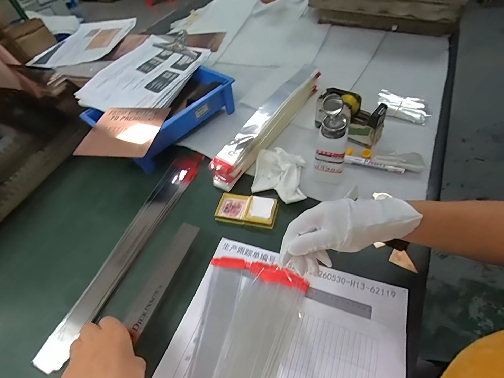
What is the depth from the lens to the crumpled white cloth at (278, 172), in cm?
53.6
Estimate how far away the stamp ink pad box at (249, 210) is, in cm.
50.3
